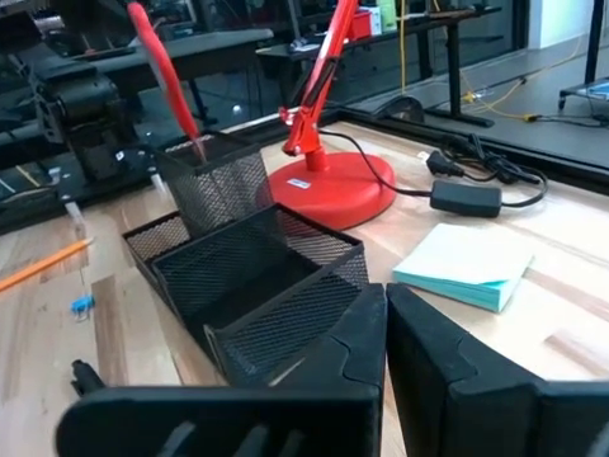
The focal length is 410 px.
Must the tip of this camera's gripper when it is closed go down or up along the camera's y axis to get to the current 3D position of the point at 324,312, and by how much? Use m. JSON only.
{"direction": "down", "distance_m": 0.033}

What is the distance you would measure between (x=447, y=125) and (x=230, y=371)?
3.179 meters

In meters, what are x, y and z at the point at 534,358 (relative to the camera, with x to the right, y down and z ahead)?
(0.126, 0.072, 0.212)

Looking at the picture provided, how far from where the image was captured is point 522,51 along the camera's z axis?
4.869 meters

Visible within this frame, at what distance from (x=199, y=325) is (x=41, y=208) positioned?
0.372m

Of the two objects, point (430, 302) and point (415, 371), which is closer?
point (415, 371)

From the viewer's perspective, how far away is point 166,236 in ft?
1.224

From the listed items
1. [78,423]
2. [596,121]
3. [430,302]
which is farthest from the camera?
[596,121]

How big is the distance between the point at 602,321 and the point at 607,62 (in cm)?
405.0

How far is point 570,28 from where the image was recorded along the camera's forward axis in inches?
179.88

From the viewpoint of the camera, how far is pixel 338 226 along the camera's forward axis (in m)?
0.373

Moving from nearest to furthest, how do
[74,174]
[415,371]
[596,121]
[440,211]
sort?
[415,371], [440,211], [74,174], [596,121]

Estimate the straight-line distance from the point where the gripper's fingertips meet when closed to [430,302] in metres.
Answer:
0.175

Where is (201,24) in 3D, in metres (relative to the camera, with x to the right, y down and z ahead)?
(-0.316, -0.631, 1.305)

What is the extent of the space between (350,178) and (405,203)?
6.0 cm

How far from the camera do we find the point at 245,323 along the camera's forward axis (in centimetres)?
21.9

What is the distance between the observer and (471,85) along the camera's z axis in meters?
3.904

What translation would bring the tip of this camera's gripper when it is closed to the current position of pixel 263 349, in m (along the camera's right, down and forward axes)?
(-0.045, 0.049, 0.124)

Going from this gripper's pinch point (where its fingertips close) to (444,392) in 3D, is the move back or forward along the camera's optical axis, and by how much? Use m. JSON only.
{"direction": "back", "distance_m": 0.051}

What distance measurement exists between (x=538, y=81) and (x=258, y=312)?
14.134ft

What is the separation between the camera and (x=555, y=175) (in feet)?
1.210

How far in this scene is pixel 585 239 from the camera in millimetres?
288

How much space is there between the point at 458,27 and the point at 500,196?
303.2cm

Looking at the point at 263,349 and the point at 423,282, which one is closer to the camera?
the point at 263,349

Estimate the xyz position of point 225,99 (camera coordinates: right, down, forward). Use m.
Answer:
(-0.662, -1.095, 3.569)

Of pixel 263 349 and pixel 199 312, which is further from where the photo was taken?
pixel 199 312

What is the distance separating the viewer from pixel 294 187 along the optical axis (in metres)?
0.415
